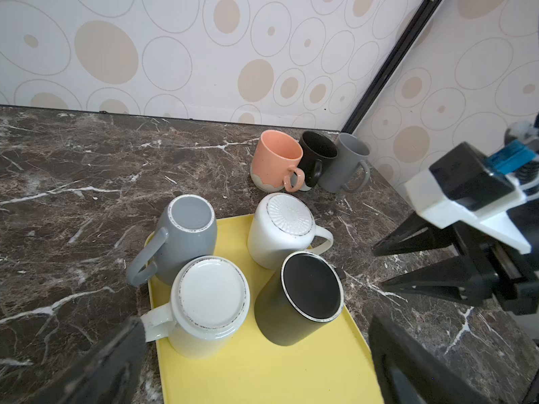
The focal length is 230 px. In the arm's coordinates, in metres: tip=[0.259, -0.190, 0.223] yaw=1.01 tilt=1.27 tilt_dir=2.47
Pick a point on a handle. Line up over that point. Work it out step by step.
Handle: pixel (135, 276)
Going straight down, the gripper lands at: (189, 402)
Offset right in the picture ~ -0.085 m
Offset up in the picture ~ 0.098 m
Picture right, in the arm's axes = (cos(yaw), sin(yaw)) = (cos(1.01), sin(1.01)) = (0.532, 0.847)
Picture up, in the arm's axes = (-sin(yaw), cos(yaw)) = (-0.847, 0.532)
Move = offset right * picture right + offset up * picture up = -0.085 * (0.532, 0.847) + 0.098 * (-0.847, 0.532) = (-0.128, -0.020) m
Target = tip + move = (0.259, -0.190) + (-0.128, -0.020) = (0.131, -0.210) m
Distance to move = sqrt((-0.128)**2 + (-0.020)**2) = 0.130 m
Lined up already (within 0.02 m)? 0.130 >= 0.02, so no
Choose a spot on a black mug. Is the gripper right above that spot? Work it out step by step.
Black mug: pixel (299, 302)
Going straight down, the gripper lands at: (189, 402)
Offset right in the picture ~ 0.088 m
Offset up in the picture ~ 0.069 m
Picture right, in the arm's axes = (cos(yaw), sin(yaw)) = (cos(1.01), sin(1.01)) = (0.532, 0.847)
Picture up, in the arm's axes = (-sin(yaw), cos(yaw)) = (-0.847, 0.532)
Move = offset right * picture right + offset up * picture up = 0.088 * (0.532, 0.847) + 0.069 * (-0.847, 0.532) = (-0.012, 0.111) m
Target = tip + move = (0.259, -0.190) + (-0.012, 0.111) = (0.247, -0.079) m
Distance to move = sqrt((-0.012)**2 + 0.111**2) = 0.112 m
Lined up (within 0.02 m)? 0.112 >= 0.02, so no
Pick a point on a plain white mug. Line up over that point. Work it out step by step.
Plain white mug: pixel (204, 312)
Going straight down, the gripper lands at: (189, 402)
Offset right in the picture ~ -0.006 m, ignoring height (the point only appears right of the landing spot because of the viewpoint)
Offset up in the picture ~ 0.055 m
Picture right, in the arm's axes = (cos(yaw), sin(yaw)) = (cos(1.01), sin(1.01)) = (0.532, 0.847)
Picture up, in the arm's axes = (-sin(yaw), cos(yaw)) = (-0.847, 0.532)
Move = offset right * picture right + offset up * picture up = -0.006 * (0.532, 0.847) + 0.055 * (-0.847, 0.532) = (-0.050, 0.024) m
Target = tip + move = (0.259, -0.190) + (-0.050, 0.024) = (0.209, -0.166) m
Distance to move = sqrt((-0.050)**2 + 0.024**2) = 0.055 m
Lined up already (within 0.02 m)? 0.055 >= 0.02, so no
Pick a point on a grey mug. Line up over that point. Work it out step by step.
Grey mug: pixel (184, 237)
Going straight down, the gripper lands at: (189, 402)
Offset right in the picture ~ -0.041 m
Offset up in the picture ~ 0.118 m
Picture right, in the arm's axes = (cos(yaw), sin(yaw)) = (cos(1.01), sin(1.01)) = (0.532, 0.847)
Picture up, in the arm's axes = (-sin(yaw), cos(yaw)) = (-0.847, 0.532)
Move = offset right * picture right + offset up * picture up = -0.041 * (0.532, 0.847) + 0.118 * (-0.847, 0.532) = (-0.122, 0.028) m
Target = tip + move = (0.259, -0.190) + (-0.122, 0.028) = (0.137, -0.162) m
Distance to move = sqrt((-0.122)**2 + 0.028**2) = 0.125 m
Lined up already (within 0.02 m)? 0.125 >= 0.02, so no
